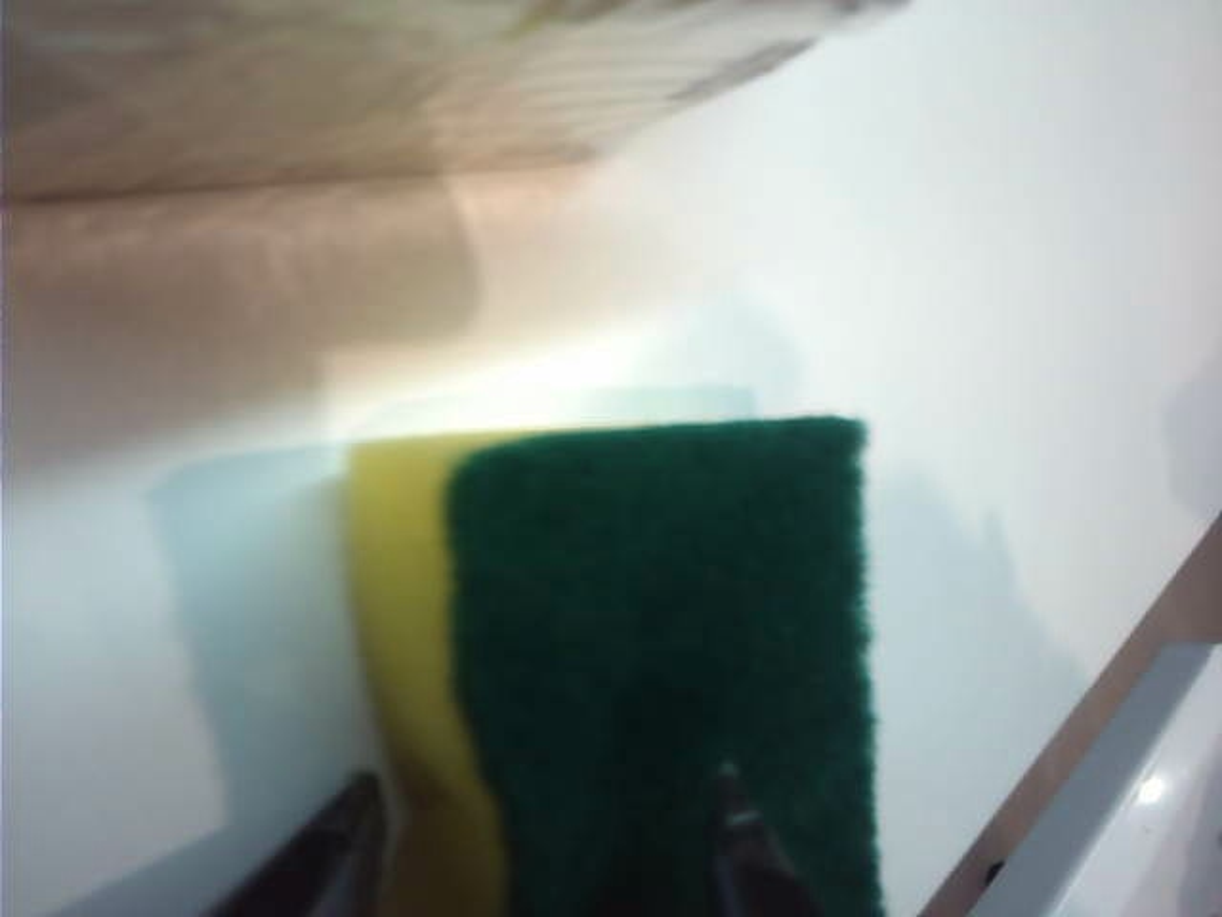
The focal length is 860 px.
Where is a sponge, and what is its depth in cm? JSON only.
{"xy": [604, 616], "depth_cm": 9.2}
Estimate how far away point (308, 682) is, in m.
0.10
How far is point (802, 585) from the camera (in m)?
0.12
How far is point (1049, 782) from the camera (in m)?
0.25
